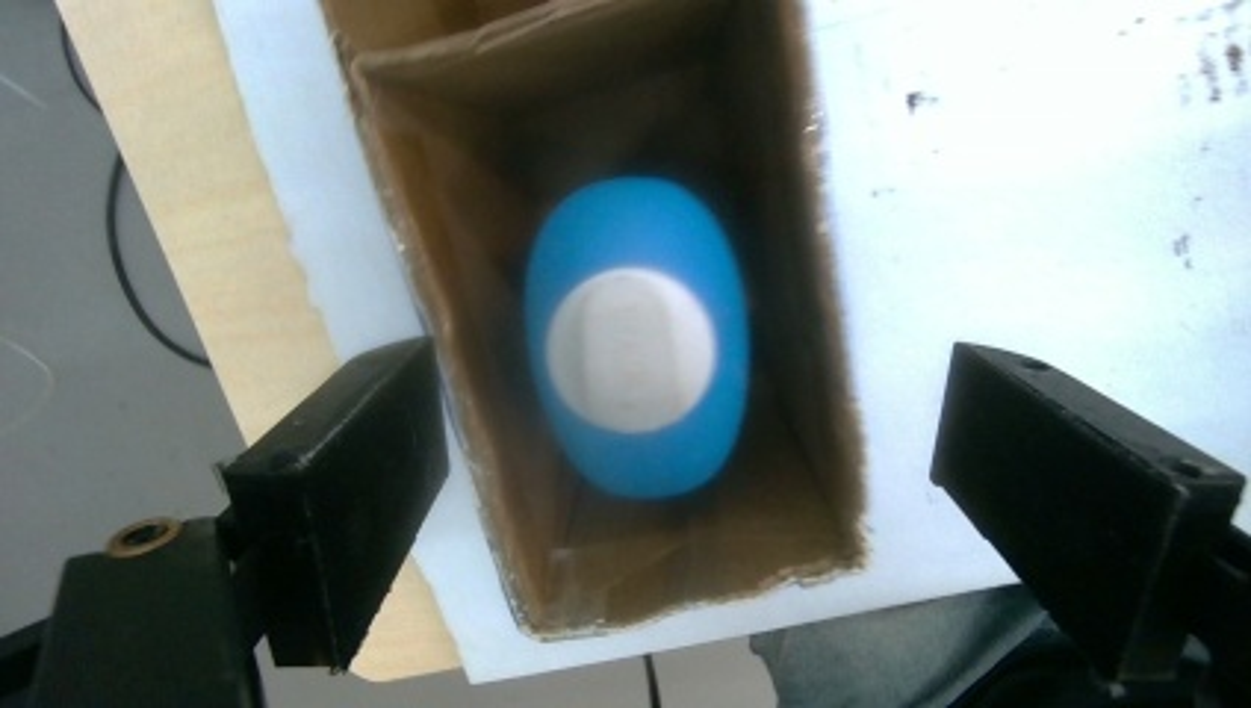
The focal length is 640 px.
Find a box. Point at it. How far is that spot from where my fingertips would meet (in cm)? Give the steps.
Where the fingertips would meet: pixel (680, 397), depth: about 11.4 cm
Box: pixel (715, 128), depth: about 29.2 cm
Ahead = object depth - fingertip depth = 29.2 - 11.4 = 17.8 cm
Right of the fingertips: about 3.1 cm
Down from the fingertips: about -11.1 cm
Total distance = sqrt(ahead^2 + right^2 + down^2) = sqrt(17.8^2 + 3.1^2 + (-11.1)^2) = 21.2 cm
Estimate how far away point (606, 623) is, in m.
0.17
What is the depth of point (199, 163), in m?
0.33
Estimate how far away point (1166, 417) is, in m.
0.32
